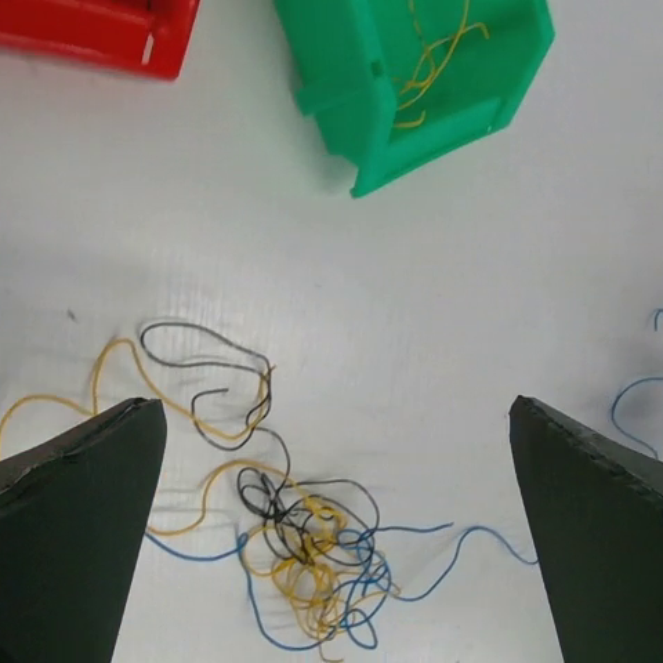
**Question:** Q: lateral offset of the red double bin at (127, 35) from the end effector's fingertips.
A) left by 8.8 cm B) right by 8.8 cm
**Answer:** A)

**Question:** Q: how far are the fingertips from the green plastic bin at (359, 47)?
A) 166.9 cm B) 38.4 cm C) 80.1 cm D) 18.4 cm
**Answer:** D)

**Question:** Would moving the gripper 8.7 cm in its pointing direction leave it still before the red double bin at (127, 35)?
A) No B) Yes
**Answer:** B)

